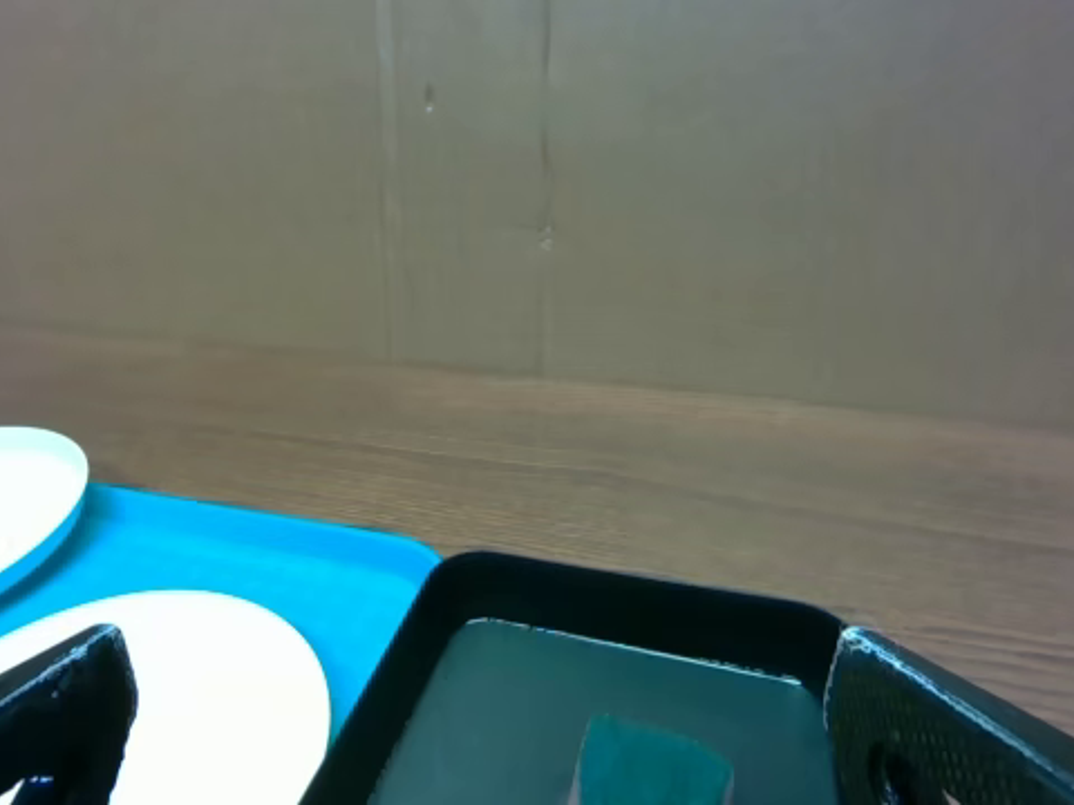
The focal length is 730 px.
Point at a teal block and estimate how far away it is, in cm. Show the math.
Pixel: (649, 759)
Opposite edges: (580, 760), (726, 760)
Size in pixels = 726 - 580 = 146 px
Physical size ~ 5.3 cm
Distance = focal length * physical size / size in pixels = 730 * 5.3 / 146 = 26.5 cm
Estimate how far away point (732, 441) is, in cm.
53.2
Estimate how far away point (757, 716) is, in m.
0.310
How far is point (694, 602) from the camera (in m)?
0.332
